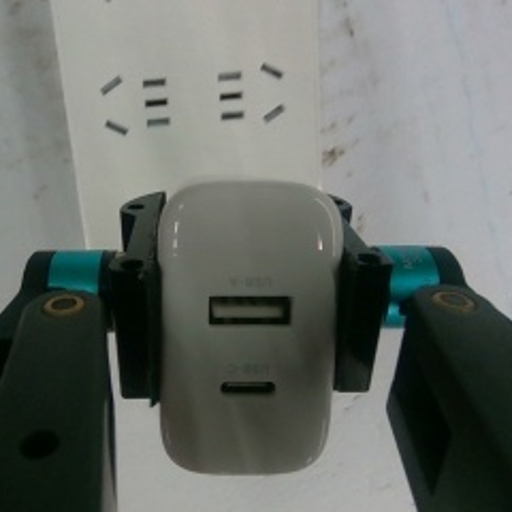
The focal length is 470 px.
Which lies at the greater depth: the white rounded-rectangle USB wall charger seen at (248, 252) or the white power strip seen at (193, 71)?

white power strip

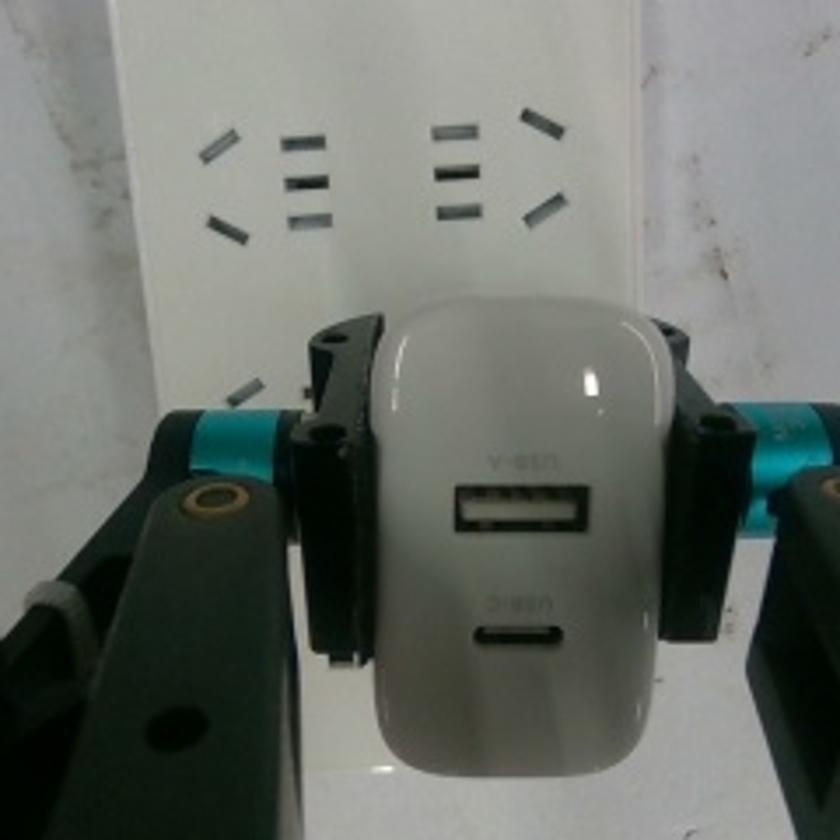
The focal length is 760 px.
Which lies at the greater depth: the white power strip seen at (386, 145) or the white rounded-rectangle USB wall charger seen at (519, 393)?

white power strip

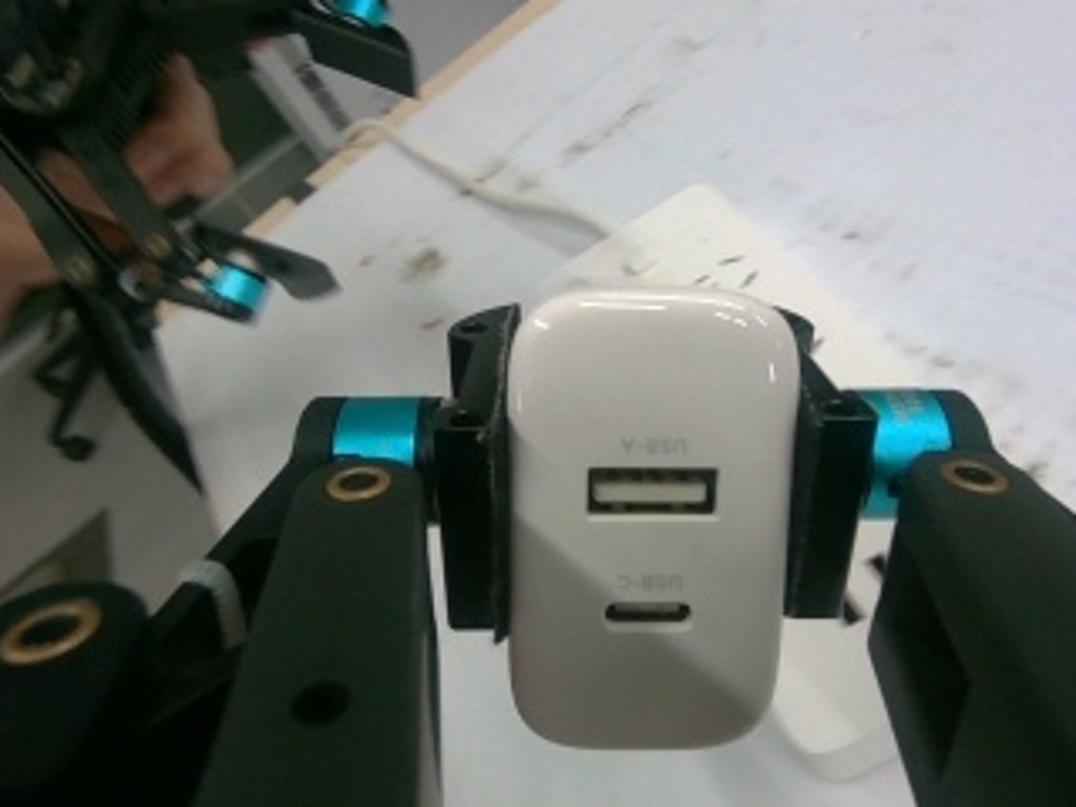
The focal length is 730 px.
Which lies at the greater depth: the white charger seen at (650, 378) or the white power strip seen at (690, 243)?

white power strip

